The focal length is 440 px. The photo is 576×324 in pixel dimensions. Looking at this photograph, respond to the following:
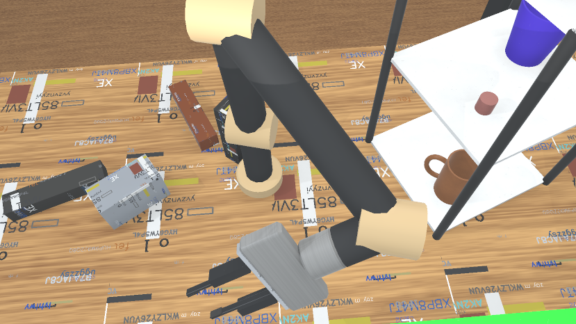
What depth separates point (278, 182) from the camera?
89.2 centimetres

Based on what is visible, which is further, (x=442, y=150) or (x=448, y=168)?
(x=442, y=150)

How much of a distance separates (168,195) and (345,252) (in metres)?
0.491

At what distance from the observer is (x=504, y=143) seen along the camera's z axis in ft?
1.869

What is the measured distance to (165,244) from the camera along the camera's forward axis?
2.821 ft

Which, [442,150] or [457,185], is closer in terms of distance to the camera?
[457,185]

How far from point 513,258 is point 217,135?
2.102 feet

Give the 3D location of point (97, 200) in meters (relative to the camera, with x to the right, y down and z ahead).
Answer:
(-0.358, 0.072, 0.828)

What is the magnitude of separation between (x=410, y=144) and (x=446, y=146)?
76mm

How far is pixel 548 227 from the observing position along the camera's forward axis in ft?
2.825

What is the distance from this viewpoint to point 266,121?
73.5 centimetres

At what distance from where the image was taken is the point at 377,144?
963mm

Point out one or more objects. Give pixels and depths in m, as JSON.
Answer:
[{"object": "box", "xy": [128, 192], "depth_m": 0.836}, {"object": "mug", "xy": [447, 179], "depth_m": 0.832}]

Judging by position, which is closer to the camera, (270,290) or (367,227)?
(367,227)

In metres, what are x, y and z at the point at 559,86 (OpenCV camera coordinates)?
(0.441, -0.123, 0.715)

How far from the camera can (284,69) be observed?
1.700ft

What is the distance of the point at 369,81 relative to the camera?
3.514 ft

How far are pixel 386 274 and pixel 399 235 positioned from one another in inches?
12.80
